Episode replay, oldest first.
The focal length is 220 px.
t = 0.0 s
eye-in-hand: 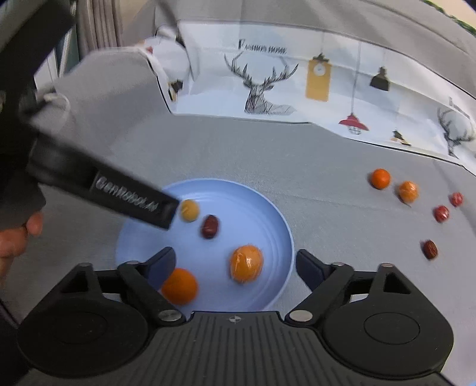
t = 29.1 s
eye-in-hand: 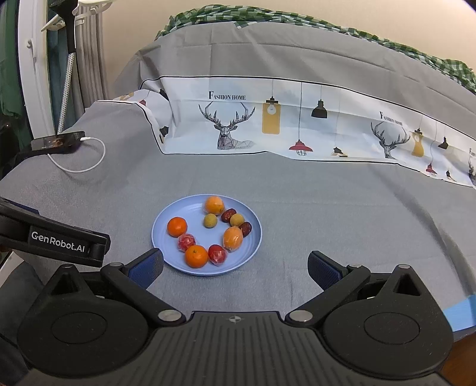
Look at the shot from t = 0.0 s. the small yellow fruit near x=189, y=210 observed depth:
27.1 centimeters
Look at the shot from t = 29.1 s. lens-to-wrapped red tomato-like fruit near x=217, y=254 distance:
34.3 centimeters
